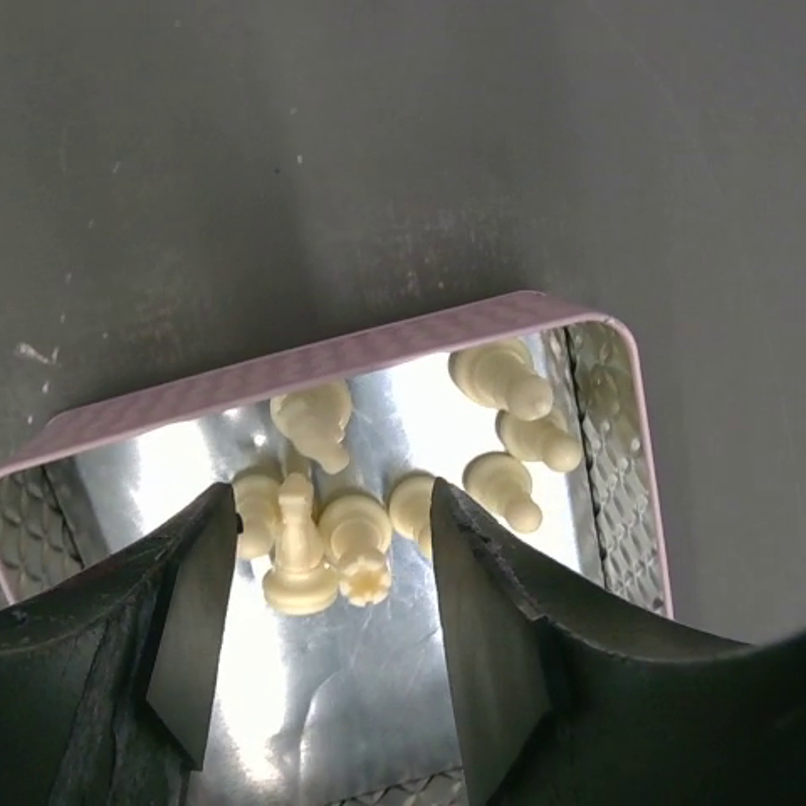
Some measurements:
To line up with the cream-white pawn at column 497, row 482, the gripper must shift right.
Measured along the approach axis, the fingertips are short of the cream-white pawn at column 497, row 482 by 0.03 m.
